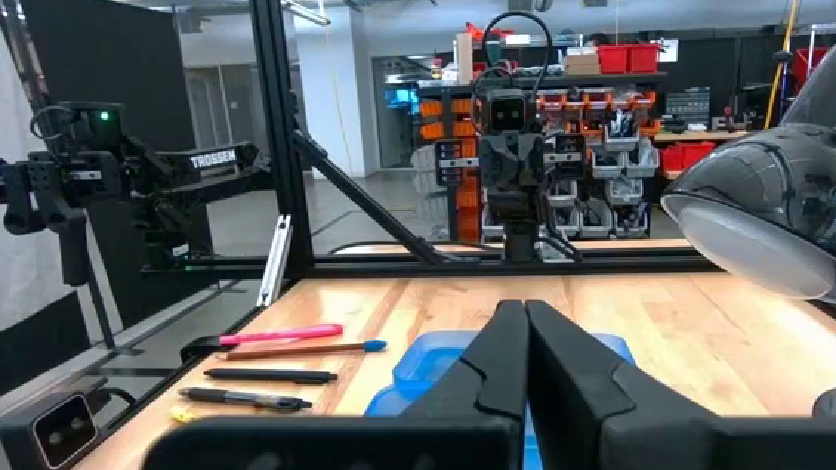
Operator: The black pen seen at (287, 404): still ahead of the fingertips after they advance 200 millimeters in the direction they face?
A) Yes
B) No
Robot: A)
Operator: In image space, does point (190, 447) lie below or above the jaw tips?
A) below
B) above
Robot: A)
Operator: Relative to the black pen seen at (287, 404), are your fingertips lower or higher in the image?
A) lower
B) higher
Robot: B)
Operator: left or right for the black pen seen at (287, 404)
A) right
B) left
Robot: B)
